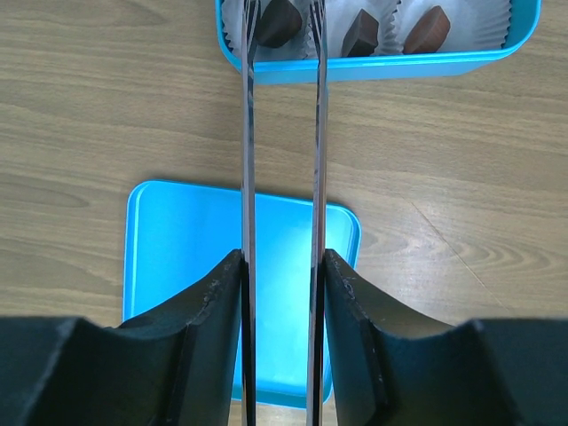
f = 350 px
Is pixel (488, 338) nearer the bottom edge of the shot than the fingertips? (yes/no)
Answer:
yes
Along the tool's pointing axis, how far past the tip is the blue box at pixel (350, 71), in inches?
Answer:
about 5 inches
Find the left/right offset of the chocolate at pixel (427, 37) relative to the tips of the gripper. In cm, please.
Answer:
right by 9 centimeters
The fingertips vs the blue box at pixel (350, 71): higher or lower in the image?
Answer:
lower
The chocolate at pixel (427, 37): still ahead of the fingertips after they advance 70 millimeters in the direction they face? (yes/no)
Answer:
yes
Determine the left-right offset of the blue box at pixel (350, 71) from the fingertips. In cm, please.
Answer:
right by 4 centimeters
